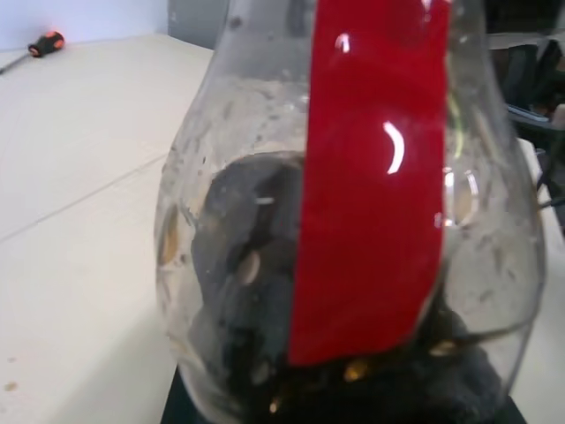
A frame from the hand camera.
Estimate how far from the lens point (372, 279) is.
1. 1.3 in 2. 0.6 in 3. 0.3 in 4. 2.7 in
4.
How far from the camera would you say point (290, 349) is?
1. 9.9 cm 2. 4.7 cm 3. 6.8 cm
3.
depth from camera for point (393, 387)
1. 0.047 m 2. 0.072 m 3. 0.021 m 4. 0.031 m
2.
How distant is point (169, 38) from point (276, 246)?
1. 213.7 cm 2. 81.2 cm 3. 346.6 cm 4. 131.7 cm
2.
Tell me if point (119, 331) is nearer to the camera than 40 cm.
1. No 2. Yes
2.
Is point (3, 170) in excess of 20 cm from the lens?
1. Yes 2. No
1.
